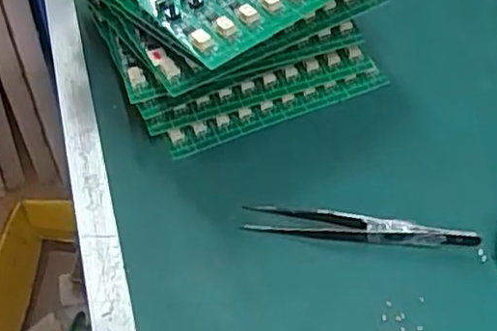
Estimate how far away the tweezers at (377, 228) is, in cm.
32.9
